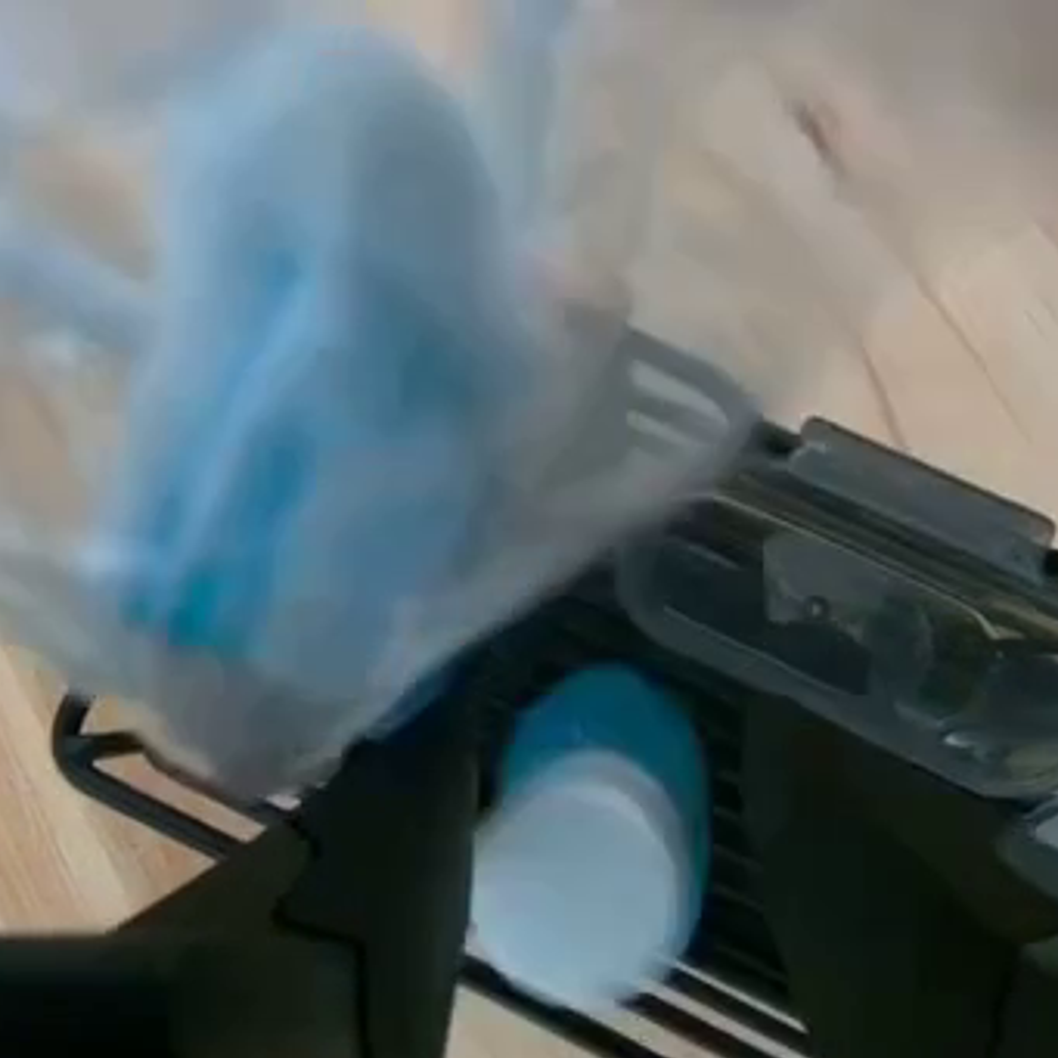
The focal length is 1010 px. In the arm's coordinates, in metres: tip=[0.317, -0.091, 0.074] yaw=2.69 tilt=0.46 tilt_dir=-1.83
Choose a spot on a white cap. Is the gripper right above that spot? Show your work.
White cap: pixel (587, 870)
Going straight down, the gripper lands at: (614, 733)
Error right in the image ≈ -0.003 m
Error up in the image ≈ -0.010 m
Image right, in the arm's axes = (cos(yaw), sin(yaw)) = (cos(2.69), sin(2.69)) = (-0.900, 0.436)
Image up, in the arm's axes = (-sin(yaw), cos(yaw)) = (-0.436, -0.900)
Move = error right × image right + error up × image up = -0.003 × (-0.900, 0.436) + (-0.010) × (-0.436, -0.900) = (0.007, 0.008) m
New position = tip + move = (0.317, -0.091) + (0.007, 0.008) = (0.324, -0.083) m
Distance to move = √(0.007² + 0.008²) = 0.011 m
Lined up (within 0.02 m)? 0.011 < 0.02, so yes
